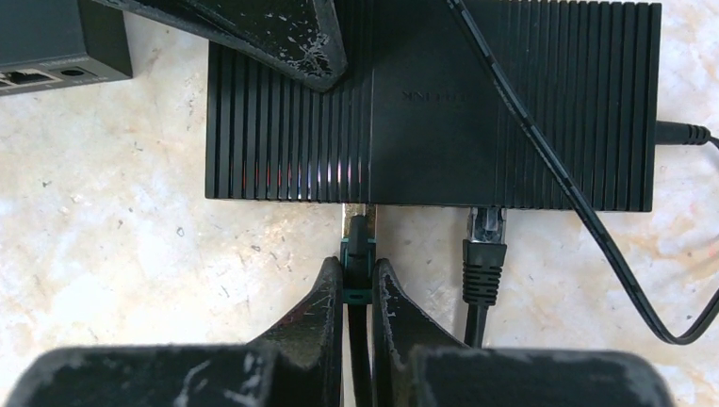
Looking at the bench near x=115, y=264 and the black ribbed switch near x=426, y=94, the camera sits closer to the black ribbed switch.
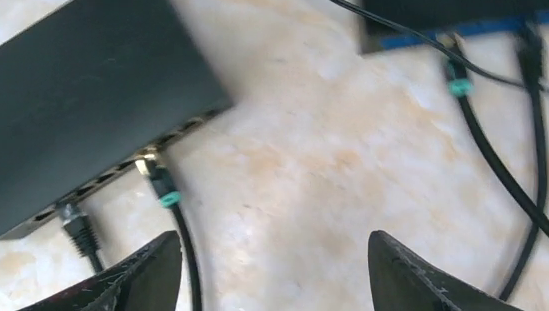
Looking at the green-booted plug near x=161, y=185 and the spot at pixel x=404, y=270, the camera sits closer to the spot at pixel x=404, y=270.
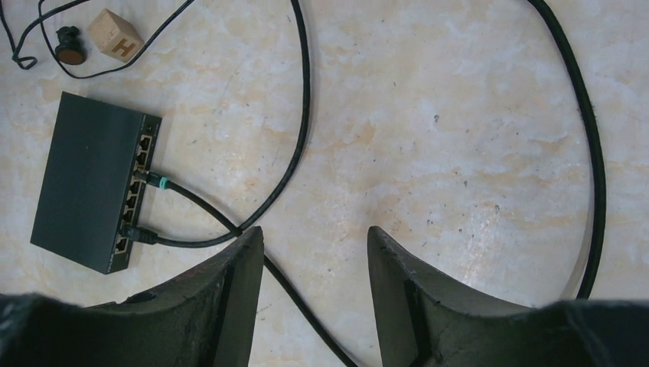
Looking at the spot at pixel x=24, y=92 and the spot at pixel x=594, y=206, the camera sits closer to the spot at pixel x=594, y=206.
